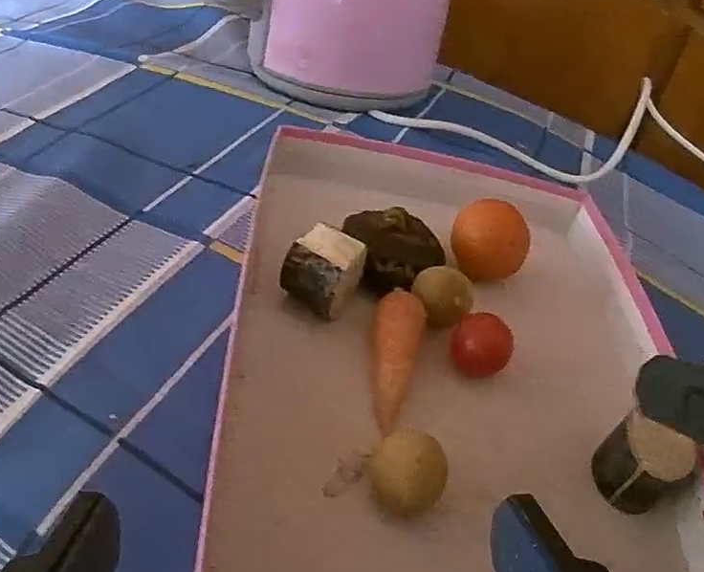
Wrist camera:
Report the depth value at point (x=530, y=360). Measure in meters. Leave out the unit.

0.250

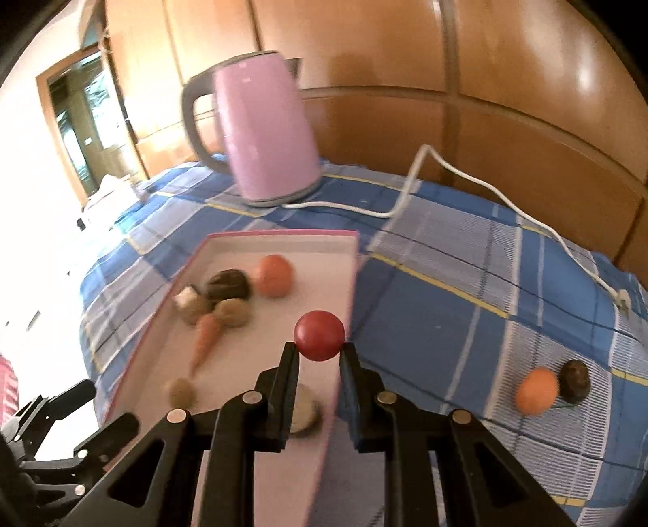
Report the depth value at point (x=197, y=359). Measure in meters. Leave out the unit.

0.195

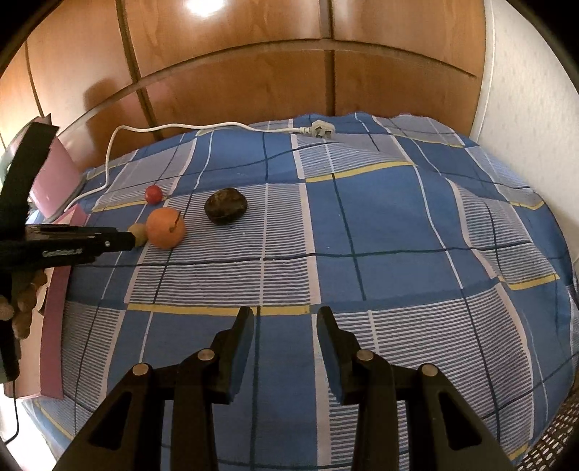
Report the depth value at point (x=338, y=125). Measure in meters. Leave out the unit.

0.340

